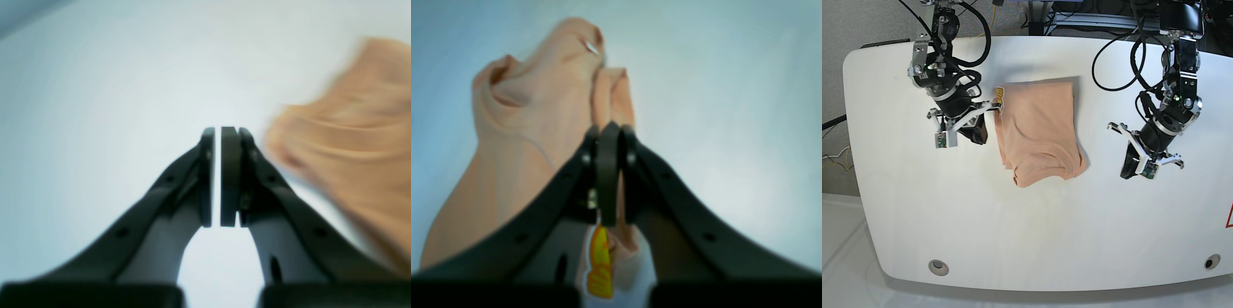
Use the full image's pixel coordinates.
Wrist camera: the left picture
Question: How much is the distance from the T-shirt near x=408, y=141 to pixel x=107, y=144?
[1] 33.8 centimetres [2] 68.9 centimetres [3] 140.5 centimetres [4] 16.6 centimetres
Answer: 1

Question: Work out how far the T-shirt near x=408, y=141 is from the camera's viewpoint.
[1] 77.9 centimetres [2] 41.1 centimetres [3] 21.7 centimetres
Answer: 3

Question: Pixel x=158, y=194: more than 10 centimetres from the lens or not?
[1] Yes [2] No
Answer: 2

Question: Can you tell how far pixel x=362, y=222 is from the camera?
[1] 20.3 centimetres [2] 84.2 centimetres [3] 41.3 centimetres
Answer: 1

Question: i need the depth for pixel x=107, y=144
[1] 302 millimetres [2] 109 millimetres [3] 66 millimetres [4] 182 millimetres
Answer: 1

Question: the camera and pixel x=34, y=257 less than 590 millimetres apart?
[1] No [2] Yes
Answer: 2

